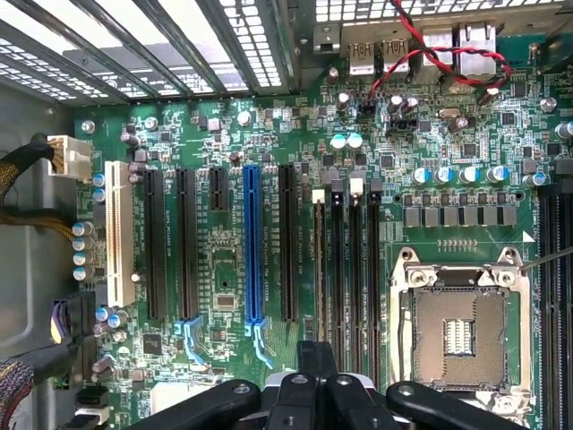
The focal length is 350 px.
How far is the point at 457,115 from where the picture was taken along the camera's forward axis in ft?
0.644

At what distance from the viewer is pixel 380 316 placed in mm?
204

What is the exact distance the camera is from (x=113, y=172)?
0.673 ft

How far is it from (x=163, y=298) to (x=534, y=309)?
216 mm

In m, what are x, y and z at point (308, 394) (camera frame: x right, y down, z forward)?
(0.006, 0.045, 0.090)

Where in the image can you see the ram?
(318, 269)

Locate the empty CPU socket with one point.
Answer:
(456,337)

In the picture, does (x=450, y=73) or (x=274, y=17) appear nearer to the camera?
(x=274, y=17)

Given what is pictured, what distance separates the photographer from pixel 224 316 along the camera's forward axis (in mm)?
215

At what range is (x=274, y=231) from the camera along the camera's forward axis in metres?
0.211

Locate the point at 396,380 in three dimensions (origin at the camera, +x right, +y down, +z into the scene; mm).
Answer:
(64, 93, 203)

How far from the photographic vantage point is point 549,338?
190mm

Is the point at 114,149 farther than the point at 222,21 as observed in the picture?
Yes

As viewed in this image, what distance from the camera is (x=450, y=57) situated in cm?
17.3

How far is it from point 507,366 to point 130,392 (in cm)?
22.7

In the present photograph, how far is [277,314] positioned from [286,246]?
0.043m

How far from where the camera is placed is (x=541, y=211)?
193 mm

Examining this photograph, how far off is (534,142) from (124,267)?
24.6 cm
